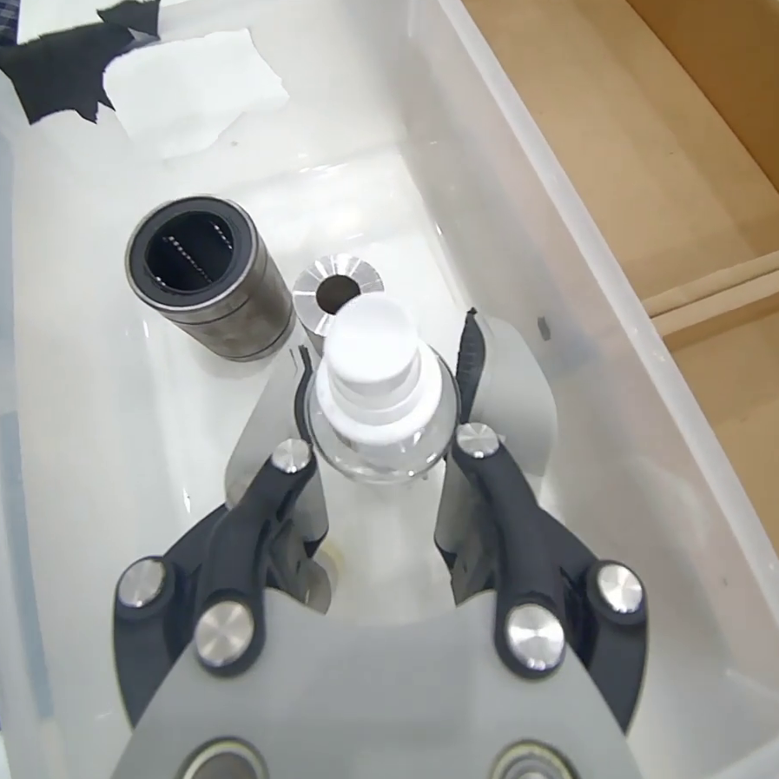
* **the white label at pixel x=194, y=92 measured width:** 4.5cm
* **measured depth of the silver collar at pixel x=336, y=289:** 17.6cm
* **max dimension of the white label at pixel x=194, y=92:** 7.0cm
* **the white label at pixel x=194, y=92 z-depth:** 18.3cm
